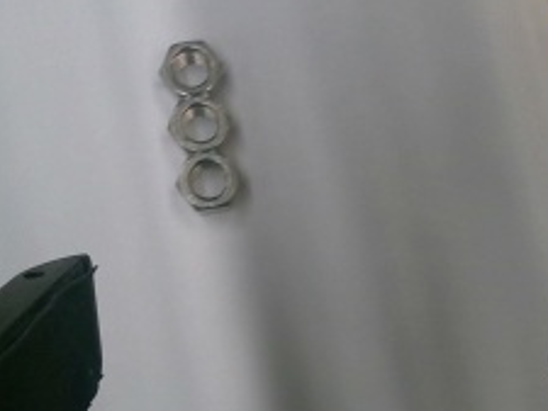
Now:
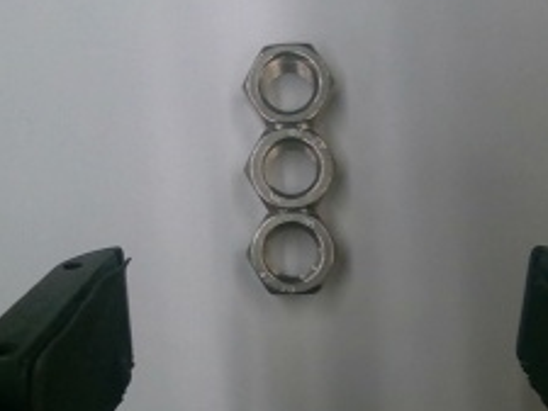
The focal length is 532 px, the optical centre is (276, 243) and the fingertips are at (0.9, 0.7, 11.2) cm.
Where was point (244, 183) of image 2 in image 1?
[168, 139]
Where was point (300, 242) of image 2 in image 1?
[212, 172]
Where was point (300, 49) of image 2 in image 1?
[196, 45]
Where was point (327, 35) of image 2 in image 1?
[214, 34]
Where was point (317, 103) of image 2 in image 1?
[212, 79]
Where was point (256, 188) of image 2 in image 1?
[178, 139]
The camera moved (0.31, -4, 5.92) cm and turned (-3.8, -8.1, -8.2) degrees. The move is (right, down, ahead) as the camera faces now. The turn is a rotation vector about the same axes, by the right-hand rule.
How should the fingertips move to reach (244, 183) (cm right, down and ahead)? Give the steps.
In image 1: (168, 139)
Lens distortion: small
With the camera's turn undone = (168, 139) rotated by (3.8, 8.1, 8.2) degrees = (262, 95)
Disparity in y = 95 − 183 = -88 px
Pixels from centre = 95 − 243 = -148 px
Depth = (focal length × move down − pixels from centre × move ahead) / disparity = (532 × (-4) − (-148) × 5.92) / (-88) = (-2128 − (-876.16)) / (-88) = -1251.84 / (-88) = 14.2 cm
Right of the camera = (x − centre x) × depth / focal length = (244 − 276) × 14.2 / 532 = -0.9 cm
Down from the camera = (y − centre y) × depth / focal length = (183 − 243) × 14.2 / 532 = -1.6 cm
Offset = (right, down, depth) − fingertips = (-0.9, -1.6, 14.2) − (0.9, 0.7, 11.2) = (-1.8, -2.3, 3.0) cm
If I closed now, would that point be between the fingertips? no
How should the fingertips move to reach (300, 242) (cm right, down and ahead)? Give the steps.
In image 1: (212, 172)
Lens distortion: small
With the camera's turn undone = (212, 172) rotated by (3.8, 8.1, 8.2) degrees = (300, 133)
Disparity in y = 133 − 242 = -109 px
Pixels from centre = 133 − 243 = -110 px
Depth = (focal length × move down − pixels from centre × move ahead) / disparity = (532 × (-4) − (-110) × 5.92) / (-109) = (-2128 − (-651.2)) / (-109) = -1476.8 / (-109) = 13.5 cm
Right of the camera = (x − centre x) × depth / focal length = (300 − 276) × 13.5 / 532 = 0.6 cm
Down from the camera = (y − centre y) × depth / focal length = (242 − 243) × 13.5 / 532 = 0.0 cm
Offset = (right, down, depth) − fingertips = (0.6, 0.0, 13.5) − (0.9, 0.7, 11.2) = (-0.3, -0.7, 2.3) cm
If I closed now, would that point be between the fingertips? no
